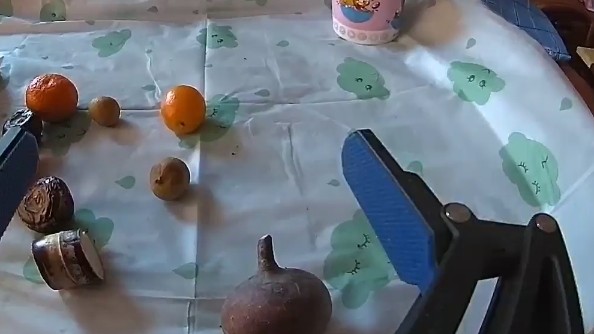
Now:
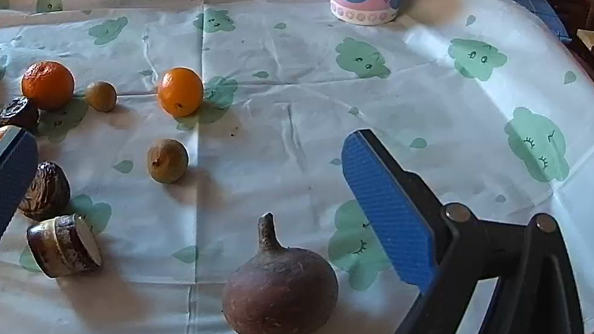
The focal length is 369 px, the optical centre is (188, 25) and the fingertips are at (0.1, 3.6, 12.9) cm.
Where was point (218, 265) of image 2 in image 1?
[217, 282]
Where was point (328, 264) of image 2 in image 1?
[323, 284]
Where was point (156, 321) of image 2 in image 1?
[156, 333]
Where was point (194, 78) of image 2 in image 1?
[196, 96]
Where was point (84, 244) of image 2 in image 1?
[88, 258]
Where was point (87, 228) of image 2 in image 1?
[90, 242]
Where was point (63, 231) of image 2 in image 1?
[67, 246]
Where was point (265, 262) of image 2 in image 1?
[263, 282]
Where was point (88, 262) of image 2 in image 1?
[91, 276]
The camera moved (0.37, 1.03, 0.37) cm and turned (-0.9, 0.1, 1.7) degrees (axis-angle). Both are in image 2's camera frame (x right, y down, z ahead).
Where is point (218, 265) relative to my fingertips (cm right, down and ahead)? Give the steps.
Same point in image 1: (217, 282)
Lens distortion: too large to triangulate
Estimated depth ≈ 16.1 cm
Right of the camera ≈ 1.5 cm
Down from the camera ≈ 12.4 cm
Offset = (right, down, depth) - fingertips = (1.5, 12.4, 16.1) - (0.1, 3.6, 12.9) = (1.4, 8.8, 3.2) cm
Between the fingers? no
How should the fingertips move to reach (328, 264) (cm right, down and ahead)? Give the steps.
Same point in image 1: (323, 284)
Lens distortion: too large to triangulate
Estimated depth ≈ 12.2 cm
Right of the camera ≈ 5.9 cm
Down from the camera ≈ 10.0 cm
Offset = (right, down, depth) - fingertips = (5.9, 10.0, 12.2) - (0.1, 3.6, 12.9) = (5.8, 6.4, -0.7) cm
Between the fingers? no
